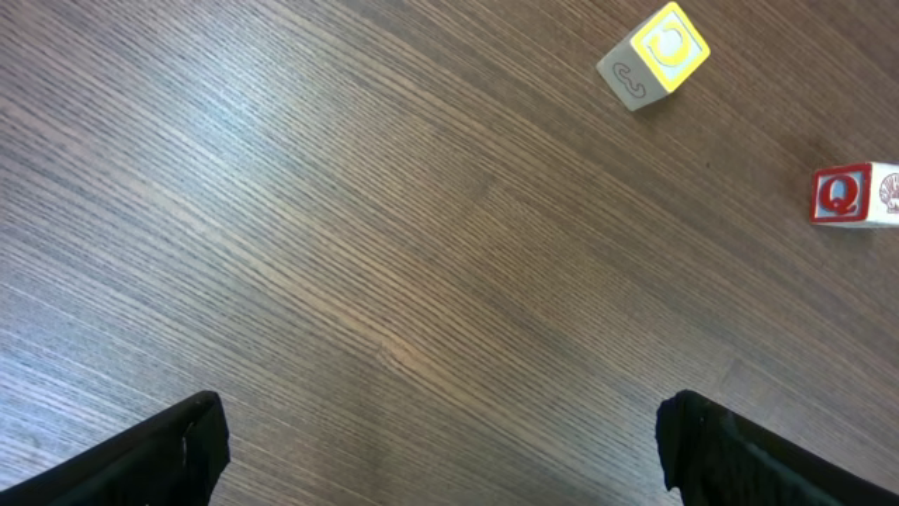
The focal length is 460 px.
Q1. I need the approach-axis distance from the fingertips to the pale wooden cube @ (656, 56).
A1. Estimated 14.6 cm.

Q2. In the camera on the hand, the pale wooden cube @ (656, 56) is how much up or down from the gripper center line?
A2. 6.2 cm up relative to the gripper axis.

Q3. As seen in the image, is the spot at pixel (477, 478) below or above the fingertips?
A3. The spot at pixel (477, 478) appears below the fingertips in the image.

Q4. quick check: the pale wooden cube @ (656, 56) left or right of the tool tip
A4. Confirmed: right.

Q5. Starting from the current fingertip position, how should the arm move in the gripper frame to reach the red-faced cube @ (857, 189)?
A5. I'd say 20.5 cm right, 0.2 cm up and 14.9 cm forward.

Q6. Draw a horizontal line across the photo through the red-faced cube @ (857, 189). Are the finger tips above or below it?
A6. In the photo, the finger tips are below the red-faced cube @ (857, 189).

